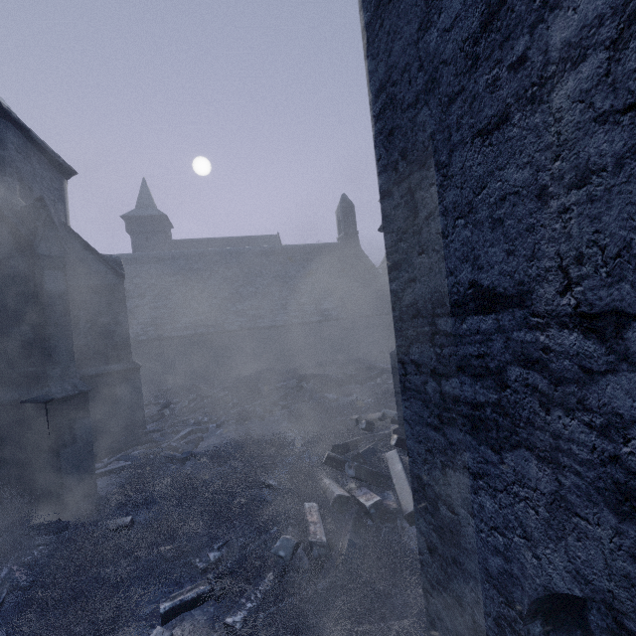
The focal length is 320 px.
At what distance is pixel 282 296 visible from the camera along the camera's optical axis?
21078mm

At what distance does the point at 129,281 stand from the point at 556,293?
78.5ft

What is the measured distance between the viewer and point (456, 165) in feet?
5.84

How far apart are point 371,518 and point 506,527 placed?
2950mm

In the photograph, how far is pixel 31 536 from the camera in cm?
497

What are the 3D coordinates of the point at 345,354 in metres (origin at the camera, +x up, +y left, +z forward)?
(-2.32, -1.75, 20.31)

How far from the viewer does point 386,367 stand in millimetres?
14766

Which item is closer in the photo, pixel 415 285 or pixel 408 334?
pixel 415 285

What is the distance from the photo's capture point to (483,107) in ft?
5.12

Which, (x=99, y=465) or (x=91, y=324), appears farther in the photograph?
(x=91, y=324)

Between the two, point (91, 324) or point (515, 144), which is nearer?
point (515, 144)

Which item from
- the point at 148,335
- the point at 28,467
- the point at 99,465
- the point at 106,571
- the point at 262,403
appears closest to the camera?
the point at 106,571

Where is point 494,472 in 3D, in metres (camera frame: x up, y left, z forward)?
(-0.85, -0.97, 1.75)

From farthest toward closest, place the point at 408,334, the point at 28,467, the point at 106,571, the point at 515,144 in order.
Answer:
the point at 28,467
the point at 106,571
the point at 408,334
the point at 515,144

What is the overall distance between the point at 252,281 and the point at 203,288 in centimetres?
328

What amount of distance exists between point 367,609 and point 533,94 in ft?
14.1

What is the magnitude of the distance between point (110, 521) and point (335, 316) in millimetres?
15956

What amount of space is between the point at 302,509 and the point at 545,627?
3.44 meters

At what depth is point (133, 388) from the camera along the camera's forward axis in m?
8.72

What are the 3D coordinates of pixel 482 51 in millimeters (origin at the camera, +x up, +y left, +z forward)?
(1285, -792, 1531)

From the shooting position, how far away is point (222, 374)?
60.5 feet

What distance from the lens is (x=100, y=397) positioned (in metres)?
8.21

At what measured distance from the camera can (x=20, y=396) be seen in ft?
17.0
